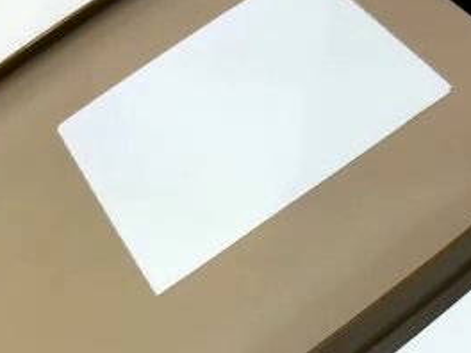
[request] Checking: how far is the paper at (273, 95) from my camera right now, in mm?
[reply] 553 mm.
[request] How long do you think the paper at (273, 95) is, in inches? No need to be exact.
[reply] 12 in.
